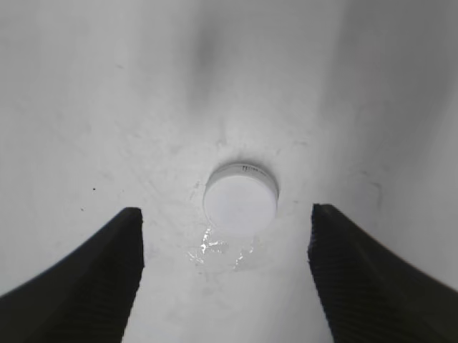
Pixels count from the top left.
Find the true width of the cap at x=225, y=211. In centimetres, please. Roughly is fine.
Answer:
4 centimetres
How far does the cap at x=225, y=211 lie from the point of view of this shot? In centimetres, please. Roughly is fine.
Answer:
18 centimetres
